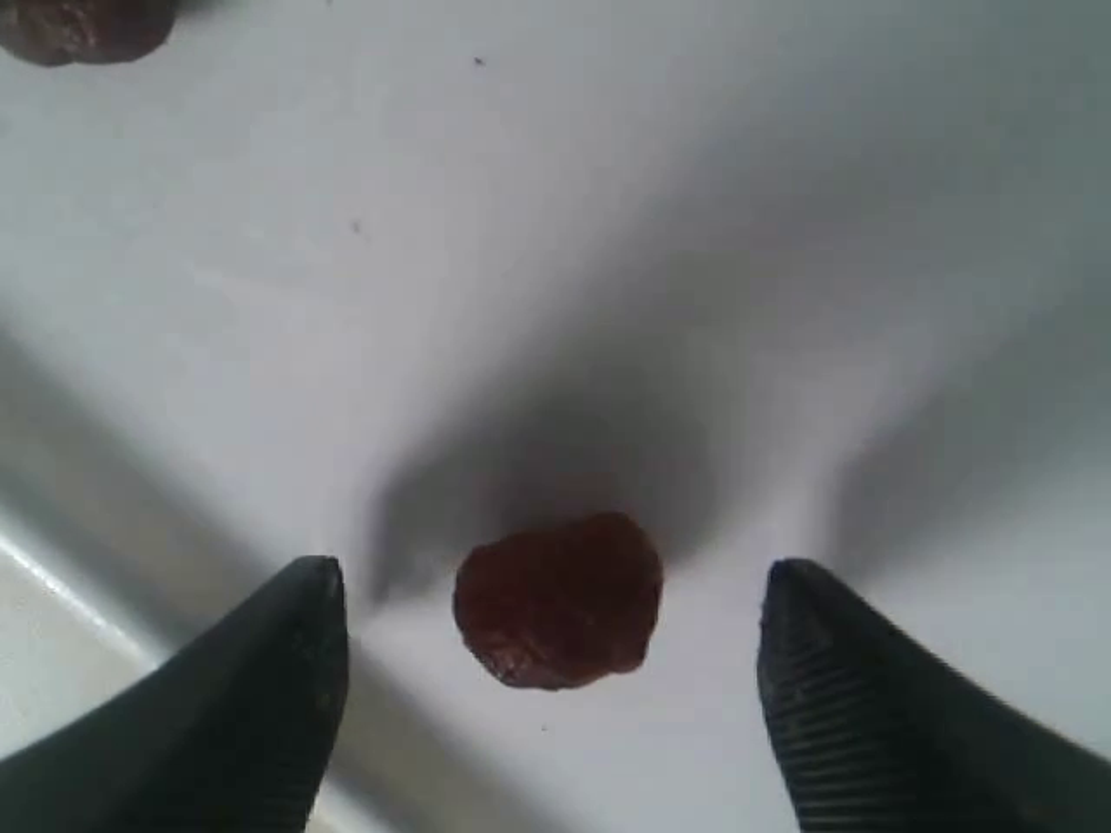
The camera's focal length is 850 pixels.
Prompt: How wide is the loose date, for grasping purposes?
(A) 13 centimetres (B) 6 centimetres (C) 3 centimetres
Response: C

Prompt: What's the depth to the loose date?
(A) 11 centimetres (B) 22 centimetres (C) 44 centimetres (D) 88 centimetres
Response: A

